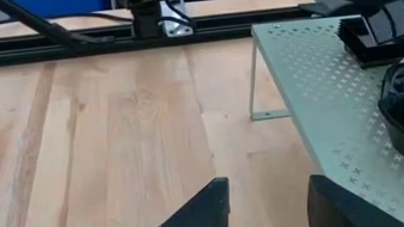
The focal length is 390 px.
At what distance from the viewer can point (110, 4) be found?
7.883 feet

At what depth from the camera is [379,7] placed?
1.245 feet

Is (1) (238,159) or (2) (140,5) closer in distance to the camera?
(1) (238,159)

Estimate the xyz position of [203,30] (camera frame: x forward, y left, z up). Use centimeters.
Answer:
(75.3, -0.5, 16.0)

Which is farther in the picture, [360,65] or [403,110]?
[360,65]

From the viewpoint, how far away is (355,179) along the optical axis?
294 millimetres

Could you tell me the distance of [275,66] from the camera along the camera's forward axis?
41.6cm

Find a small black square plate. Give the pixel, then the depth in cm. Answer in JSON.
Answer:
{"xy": [389, 19], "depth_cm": 38.0}

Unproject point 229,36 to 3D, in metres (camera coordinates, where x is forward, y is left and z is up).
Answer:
(0.754, -0.056, 0.149)

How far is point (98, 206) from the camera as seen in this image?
47.0cm

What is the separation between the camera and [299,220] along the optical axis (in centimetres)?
43.9

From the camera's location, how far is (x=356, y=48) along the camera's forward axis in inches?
15.79

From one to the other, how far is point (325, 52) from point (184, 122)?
0.236 m

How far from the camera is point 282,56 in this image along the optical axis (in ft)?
1.406

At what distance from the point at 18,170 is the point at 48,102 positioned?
14.4 centimetres

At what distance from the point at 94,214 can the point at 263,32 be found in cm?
29.7

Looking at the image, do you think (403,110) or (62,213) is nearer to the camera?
(403,110)

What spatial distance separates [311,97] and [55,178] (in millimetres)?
339
